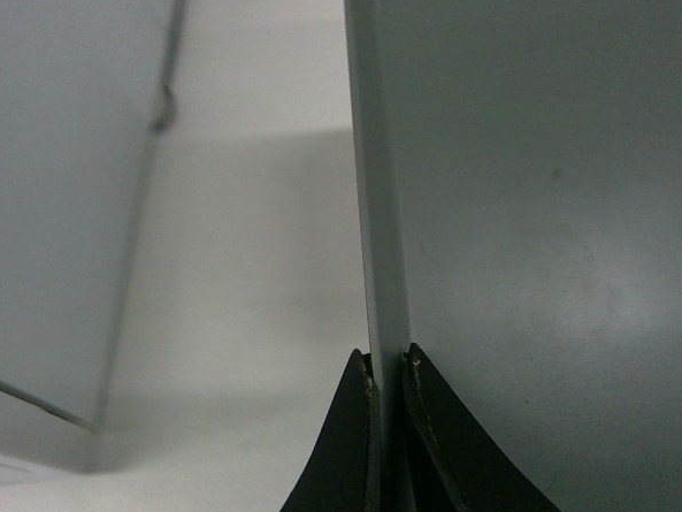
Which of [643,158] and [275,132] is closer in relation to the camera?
[643,158]

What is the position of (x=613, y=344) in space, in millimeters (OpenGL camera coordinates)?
(62, -20, -106)

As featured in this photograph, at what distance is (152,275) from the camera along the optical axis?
228 mm

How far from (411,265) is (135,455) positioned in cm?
17.1

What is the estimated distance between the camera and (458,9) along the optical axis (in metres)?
0.144

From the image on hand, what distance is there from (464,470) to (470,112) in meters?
0.099

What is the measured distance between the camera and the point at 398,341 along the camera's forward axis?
3.89 inches

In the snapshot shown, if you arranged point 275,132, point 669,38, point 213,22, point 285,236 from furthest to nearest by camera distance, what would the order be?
1. point 213,22
2. point 275,132
3. point 285,236
4. point 669,38

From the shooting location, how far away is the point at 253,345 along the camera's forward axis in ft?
0.604

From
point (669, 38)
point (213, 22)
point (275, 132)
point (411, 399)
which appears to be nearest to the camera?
point (411, 399)

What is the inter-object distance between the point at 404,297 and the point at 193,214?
0.467 feet

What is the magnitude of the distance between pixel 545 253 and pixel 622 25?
0.077m

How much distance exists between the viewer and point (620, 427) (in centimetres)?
9.7

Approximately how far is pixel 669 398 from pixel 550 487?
0.104ft

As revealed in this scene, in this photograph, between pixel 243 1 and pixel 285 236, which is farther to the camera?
pixel 243 1

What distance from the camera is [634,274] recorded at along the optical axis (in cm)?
11.3

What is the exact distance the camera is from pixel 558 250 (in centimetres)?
11.6

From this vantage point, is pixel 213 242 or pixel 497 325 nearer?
pixel 497 325

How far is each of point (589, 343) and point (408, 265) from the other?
0.148 ft

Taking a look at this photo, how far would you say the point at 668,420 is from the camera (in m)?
0.097

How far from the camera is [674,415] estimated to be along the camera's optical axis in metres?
0.097

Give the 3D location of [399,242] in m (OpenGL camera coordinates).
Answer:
(0.014, 0.004, -0.116)

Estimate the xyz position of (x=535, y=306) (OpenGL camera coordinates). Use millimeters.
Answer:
(46, -12, -112)
